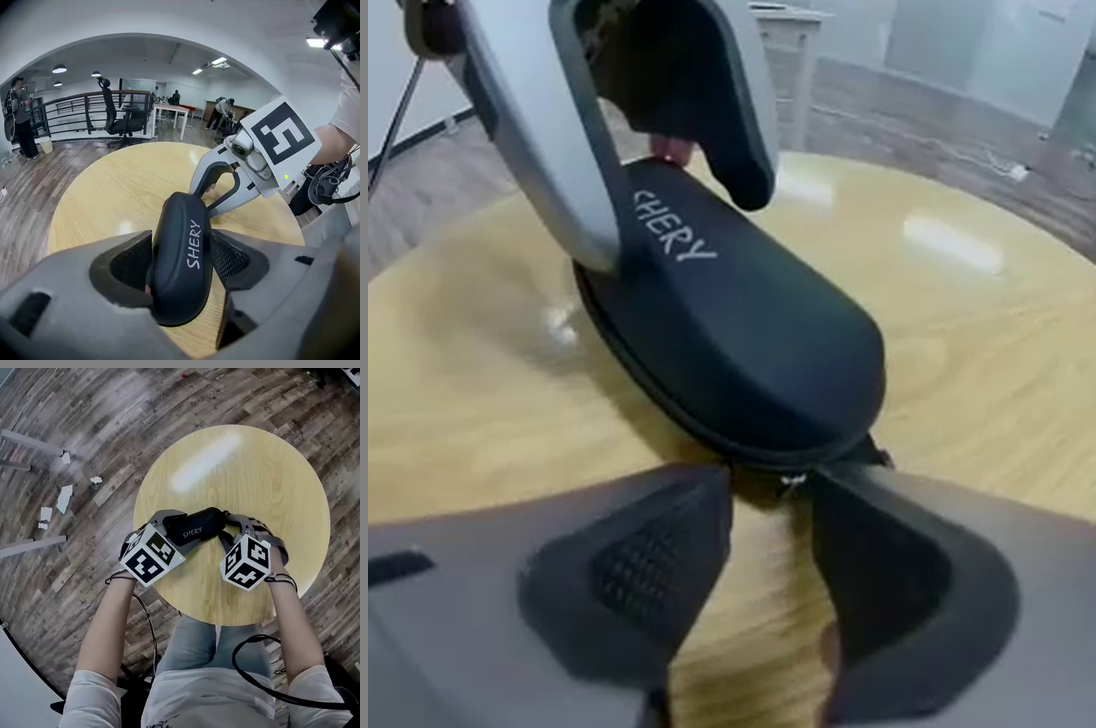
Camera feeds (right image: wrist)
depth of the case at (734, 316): 0.093 m
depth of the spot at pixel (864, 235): 0.188 m
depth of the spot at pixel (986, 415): 0.130 m
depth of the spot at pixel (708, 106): 0.110 m
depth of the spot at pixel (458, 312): 0.160 m
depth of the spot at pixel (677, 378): 0.103 m
